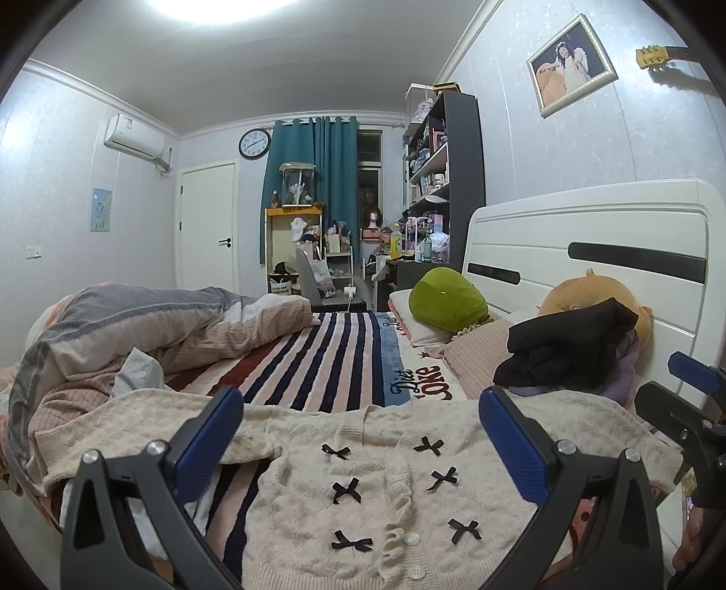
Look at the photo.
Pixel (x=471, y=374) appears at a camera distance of 27.7 in.
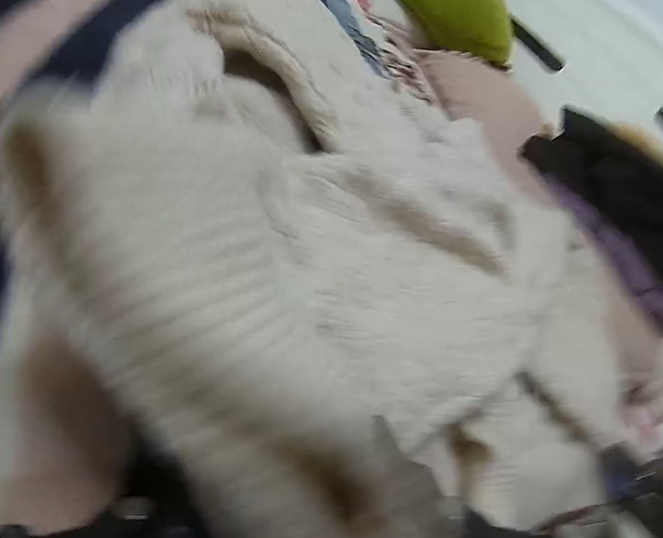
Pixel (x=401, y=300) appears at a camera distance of 6.9 in.
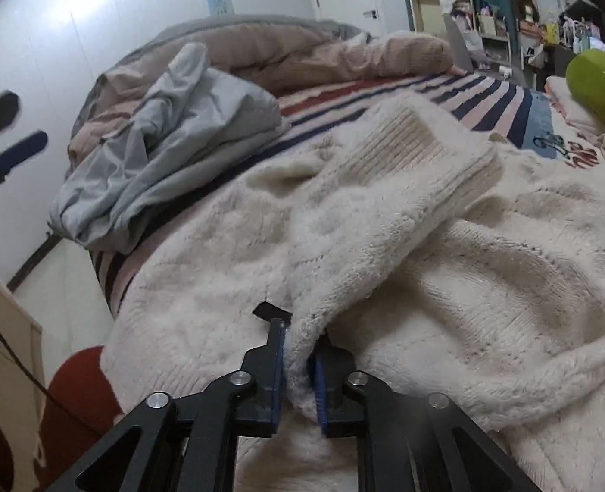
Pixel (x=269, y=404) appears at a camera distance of 2.7 in.
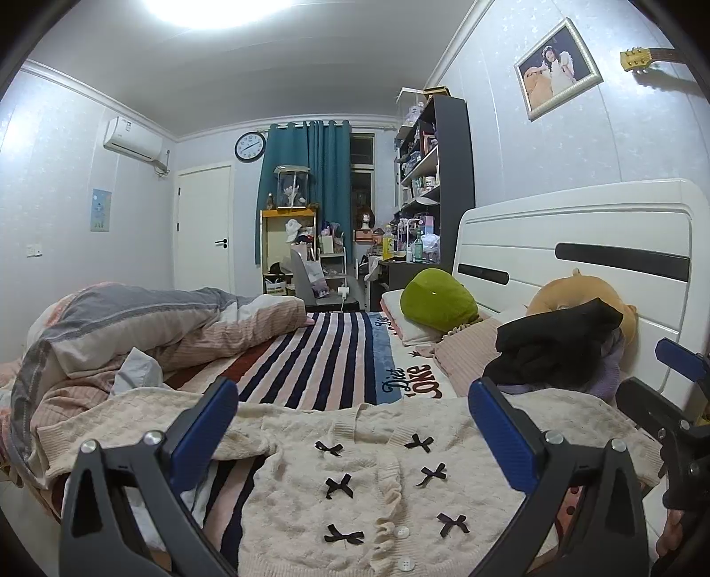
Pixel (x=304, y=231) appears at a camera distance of 115.6 in.
